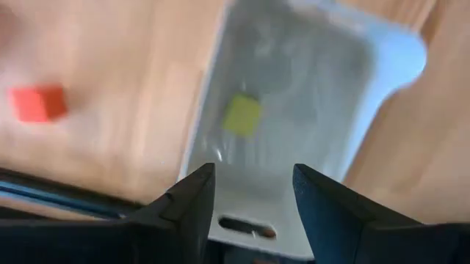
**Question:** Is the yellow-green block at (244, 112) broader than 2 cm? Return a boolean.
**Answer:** True

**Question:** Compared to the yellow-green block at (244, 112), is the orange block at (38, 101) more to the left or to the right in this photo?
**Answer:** Left.

